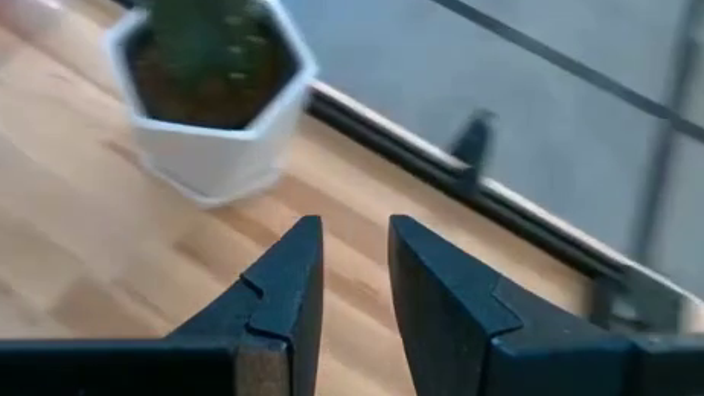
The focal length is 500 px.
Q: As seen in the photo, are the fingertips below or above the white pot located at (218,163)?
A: Below
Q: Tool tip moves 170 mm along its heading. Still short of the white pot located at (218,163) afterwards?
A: Yes
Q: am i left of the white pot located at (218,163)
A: No
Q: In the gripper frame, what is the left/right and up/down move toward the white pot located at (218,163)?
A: Left: 77 mm and down: 74 mm
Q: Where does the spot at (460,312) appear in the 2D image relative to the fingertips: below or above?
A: Below
